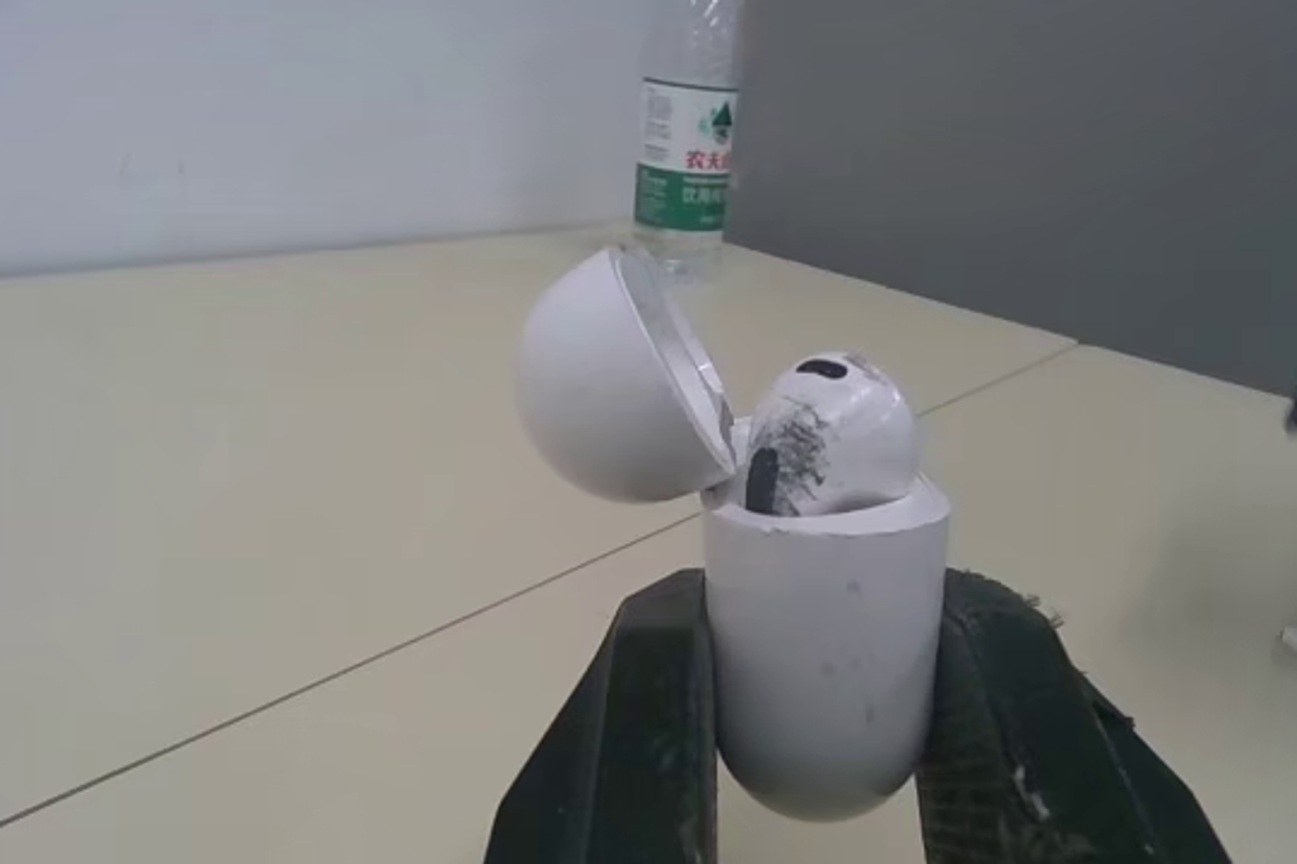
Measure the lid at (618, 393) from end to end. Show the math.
Actual span ≈ 1.9 cm
Opposite edges: (561, 280), (670, 497)
Span in pixels = √((670 - 561)² + (497 - 280)²) = 243 px
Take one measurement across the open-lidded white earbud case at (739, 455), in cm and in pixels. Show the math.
Actual span ≈ 4.8 cm
Opposite edges: (616, 248), (918, 757)
Span in pixels = √((918 - 616)² + (757 - 248)²) = 592 px
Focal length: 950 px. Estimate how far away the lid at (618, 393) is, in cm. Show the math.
Distance from the camera = focal length · actual span / span in pixels = 950 · 1.9 / 243 = 7.4 cm
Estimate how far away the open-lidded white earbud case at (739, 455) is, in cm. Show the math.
Distance from the camera = focal length · actual span / span in pixels = 950 · 4.8 / 592 = 7.7 cm
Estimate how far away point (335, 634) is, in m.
0.259
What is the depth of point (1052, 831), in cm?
6.1
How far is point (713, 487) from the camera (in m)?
0.078
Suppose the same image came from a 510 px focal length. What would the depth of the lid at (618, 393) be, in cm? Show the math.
Distance from the camera = focal length · actual span / span in pixels = 510 · 1.9 / 243 = 4.0 cm
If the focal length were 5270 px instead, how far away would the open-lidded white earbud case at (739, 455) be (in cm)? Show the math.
Distance from the camera = focal length · actual span / span in pixels = 5270 · 4.8 / 592 = 42.7 cm
